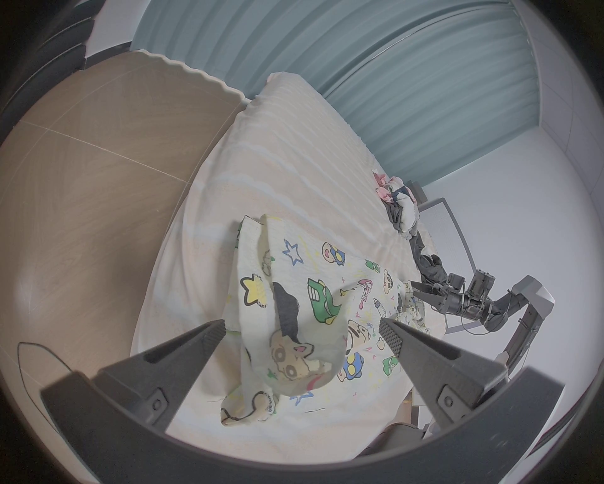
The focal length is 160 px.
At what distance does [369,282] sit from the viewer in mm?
230

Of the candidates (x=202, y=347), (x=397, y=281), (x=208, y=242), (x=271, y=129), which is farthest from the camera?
(x=397, y=281)

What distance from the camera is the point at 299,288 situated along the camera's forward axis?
4.80 inches

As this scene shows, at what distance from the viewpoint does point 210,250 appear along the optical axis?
0.422 ft

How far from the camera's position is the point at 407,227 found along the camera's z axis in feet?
2.042

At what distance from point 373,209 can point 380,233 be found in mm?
90

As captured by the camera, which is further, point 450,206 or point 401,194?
point 450,206

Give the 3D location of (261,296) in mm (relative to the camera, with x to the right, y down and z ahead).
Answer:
(-24, 33, 95)

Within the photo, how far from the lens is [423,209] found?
174.9cm

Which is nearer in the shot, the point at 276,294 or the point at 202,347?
the point at 202,347

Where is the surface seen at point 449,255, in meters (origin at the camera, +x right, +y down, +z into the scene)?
(1.566, 0.137, 1.361)

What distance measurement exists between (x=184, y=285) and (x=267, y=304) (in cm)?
7.3

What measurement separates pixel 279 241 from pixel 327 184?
0.750ft

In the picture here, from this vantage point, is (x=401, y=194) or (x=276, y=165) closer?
(x=276, y=165)

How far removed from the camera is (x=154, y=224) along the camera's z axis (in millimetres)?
405

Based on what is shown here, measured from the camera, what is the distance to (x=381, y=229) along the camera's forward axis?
45.5 cm

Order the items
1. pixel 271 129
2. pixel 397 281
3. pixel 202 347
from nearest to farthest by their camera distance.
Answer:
pixel 202 347 → pixel 271 129 → pixel 397 281

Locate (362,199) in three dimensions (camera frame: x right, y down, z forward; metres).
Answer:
(0.173, -0.120, 0.439)

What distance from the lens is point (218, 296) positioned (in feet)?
0.375

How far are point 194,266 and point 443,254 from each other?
2.065 meters

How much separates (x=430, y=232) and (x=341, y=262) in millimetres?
2008

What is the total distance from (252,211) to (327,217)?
0.451 feet

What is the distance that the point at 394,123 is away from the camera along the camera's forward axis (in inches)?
46.10
